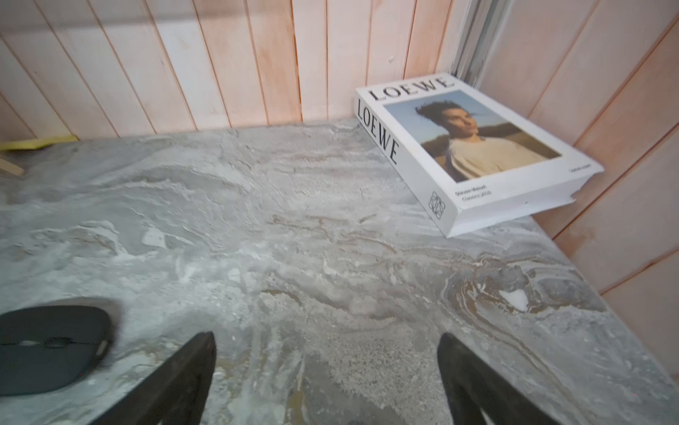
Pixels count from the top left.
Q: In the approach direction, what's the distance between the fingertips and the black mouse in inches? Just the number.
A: 2.2
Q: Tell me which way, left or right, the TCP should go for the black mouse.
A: left
